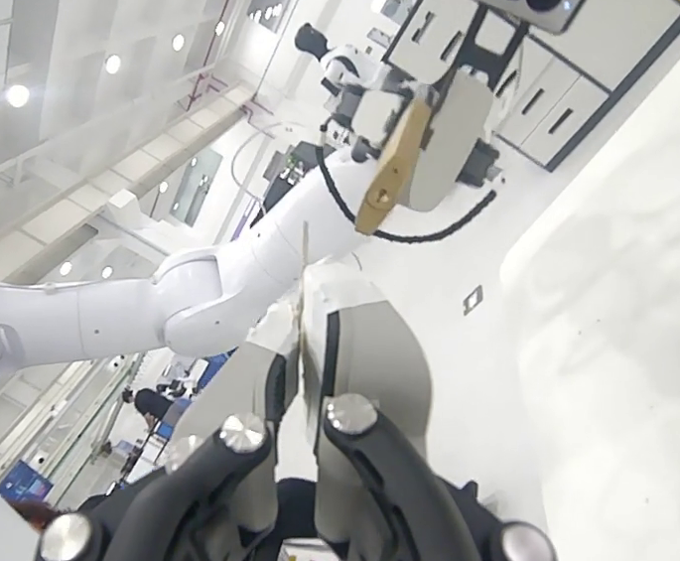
Range to the point at (x=69, y=80)? I need it in m. Answer in JSON.
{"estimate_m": 4.07}

Tell me the distance from the camera to the point at (x=226, y=44). I need it in m. Answer in JSON.
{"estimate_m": 5.64}

Give the depth of the point at (x=343, y=534) relative to the camera. I need it in m. Answer in JSON.
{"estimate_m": 0.09}

Looking at this photo, what's the depth of the point at (x=84, y=393)? I need it in m. Answer in JSON.
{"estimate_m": 4.69}

What is the range offset of the point at (x=142, y=258) behind the point at (x=571, y=264)? I need it in m. Answer in JSON.
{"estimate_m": 4.57}

Give the 3D distance separating the point at (x=343, y=534) and the point at (x=571, y=264). I need it in m. Answer in JSON.
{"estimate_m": 0.42}

